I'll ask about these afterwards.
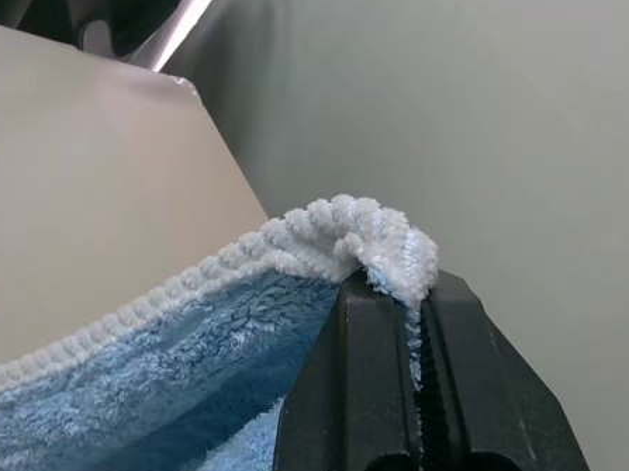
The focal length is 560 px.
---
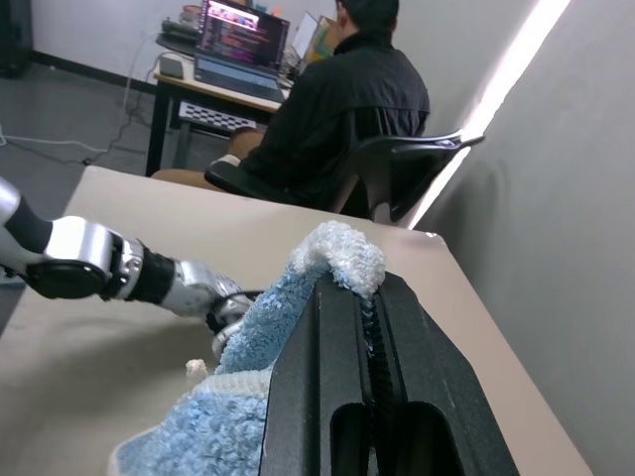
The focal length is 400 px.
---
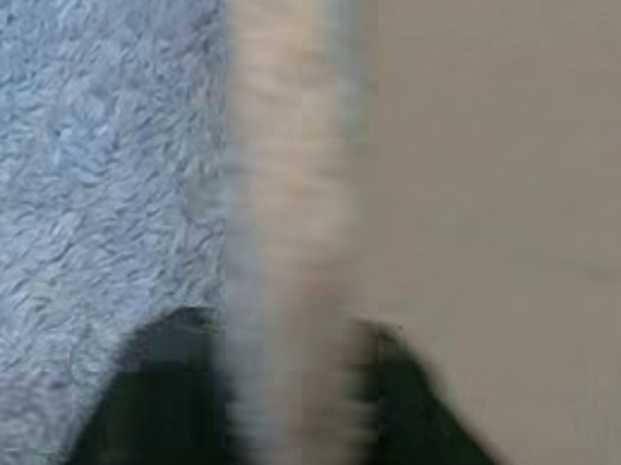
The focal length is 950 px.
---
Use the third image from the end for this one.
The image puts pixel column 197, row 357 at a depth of 10 cm.
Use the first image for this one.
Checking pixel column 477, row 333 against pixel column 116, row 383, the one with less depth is pixel column 477, row 333.
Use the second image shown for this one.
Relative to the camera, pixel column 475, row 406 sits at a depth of 6 cm.
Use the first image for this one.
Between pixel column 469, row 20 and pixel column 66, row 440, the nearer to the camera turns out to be pixel column 66, row 440.
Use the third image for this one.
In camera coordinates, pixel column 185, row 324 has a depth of 8 cm.
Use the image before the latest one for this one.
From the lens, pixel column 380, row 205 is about 94 cm away.
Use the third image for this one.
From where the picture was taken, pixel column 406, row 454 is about 7 cm away.
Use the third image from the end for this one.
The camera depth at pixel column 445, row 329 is 7 cm.
